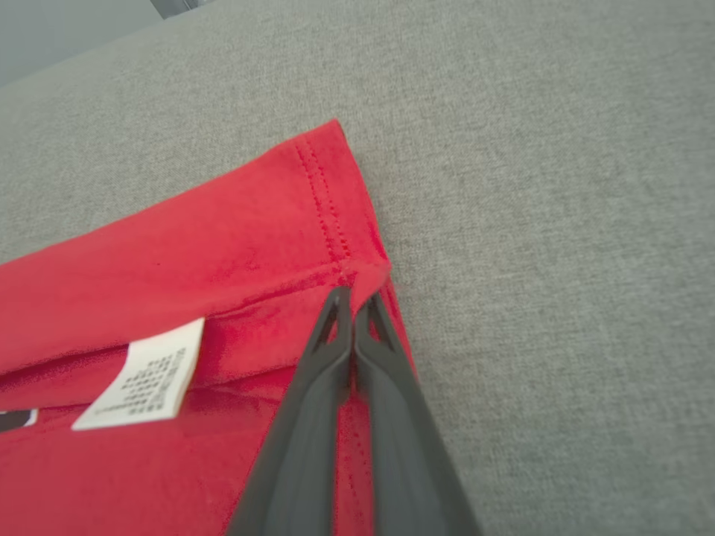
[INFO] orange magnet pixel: no orange magnet in view
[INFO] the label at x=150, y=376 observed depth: 98 millimetres
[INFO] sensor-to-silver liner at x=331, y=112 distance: not visible
